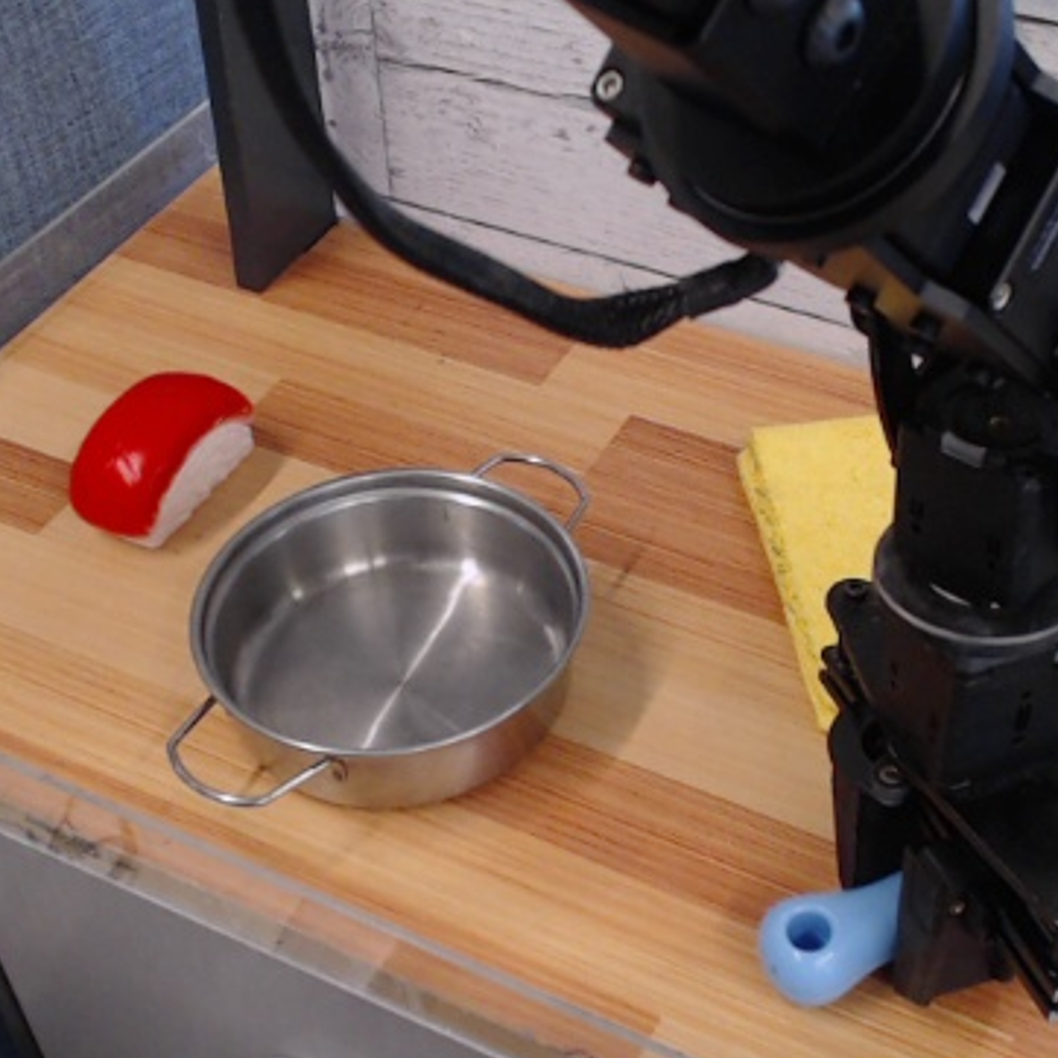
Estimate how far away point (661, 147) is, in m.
0.233
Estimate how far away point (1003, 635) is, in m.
0.311
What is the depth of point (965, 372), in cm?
31.2
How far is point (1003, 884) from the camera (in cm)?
34.5
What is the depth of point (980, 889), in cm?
34.4
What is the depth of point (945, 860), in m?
0.350
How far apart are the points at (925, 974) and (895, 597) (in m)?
0.094
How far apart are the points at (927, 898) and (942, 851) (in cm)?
1.0
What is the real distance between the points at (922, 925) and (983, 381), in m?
0.116
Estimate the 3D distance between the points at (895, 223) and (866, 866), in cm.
21.4
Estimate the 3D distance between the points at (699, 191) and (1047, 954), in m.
0.174
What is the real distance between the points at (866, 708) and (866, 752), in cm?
1.0
